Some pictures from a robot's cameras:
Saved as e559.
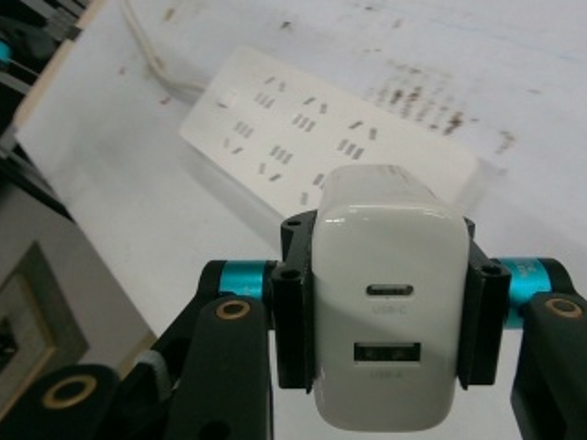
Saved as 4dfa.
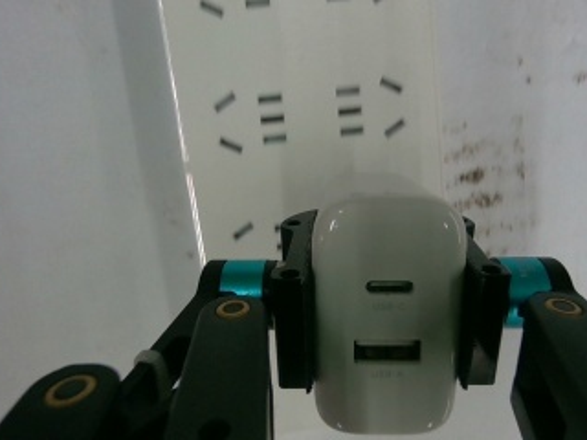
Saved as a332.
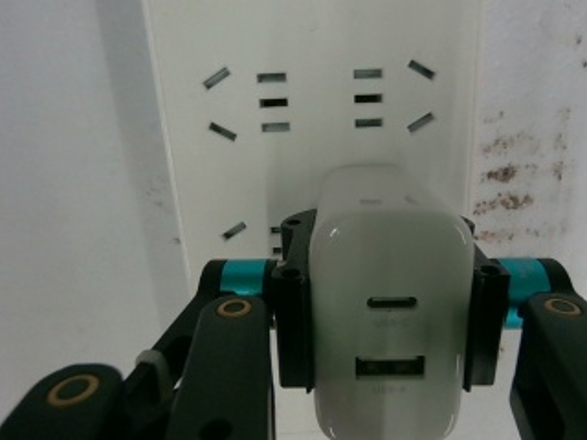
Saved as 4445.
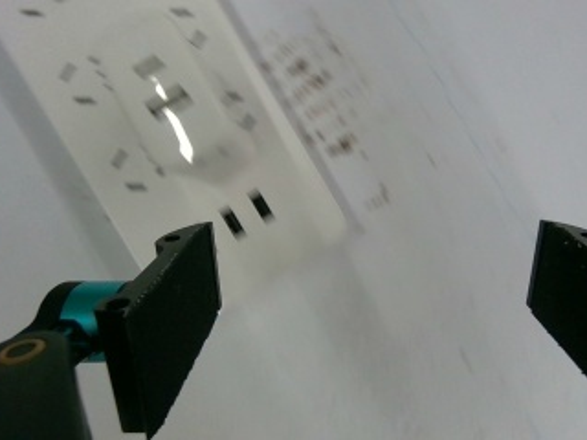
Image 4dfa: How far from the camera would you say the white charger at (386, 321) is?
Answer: around 79 mm
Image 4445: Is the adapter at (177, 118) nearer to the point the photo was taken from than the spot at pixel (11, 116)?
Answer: yes
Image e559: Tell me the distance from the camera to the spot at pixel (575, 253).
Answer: around 182 mm
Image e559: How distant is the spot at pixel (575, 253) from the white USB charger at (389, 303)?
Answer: around 158 mm
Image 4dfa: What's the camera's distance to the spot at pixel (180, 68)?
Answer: around 128 mm
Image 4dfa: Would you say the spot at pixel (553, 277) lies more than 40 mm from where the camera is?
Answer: yes
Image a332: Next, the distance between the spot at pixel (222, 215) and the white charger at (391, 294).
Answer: around 60 mm
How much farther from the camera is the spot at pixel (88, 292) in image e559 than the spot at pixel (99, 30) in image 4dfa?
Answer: 1166 mm
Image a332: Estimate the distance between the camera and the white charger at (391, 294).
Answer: around 74 mm
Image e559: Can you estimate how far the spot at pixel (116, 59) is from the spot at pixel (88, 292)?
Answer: around 1052 mm
